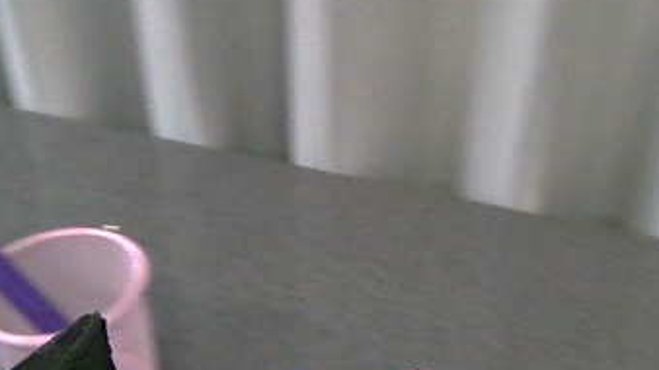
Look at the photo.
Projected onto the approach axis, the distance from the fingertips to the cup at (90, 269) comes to 0.26 meters.
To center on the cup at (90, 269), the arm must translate left.
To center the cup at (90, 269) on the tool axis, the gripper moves 0.16 meters to the left and 0.19 meters down.
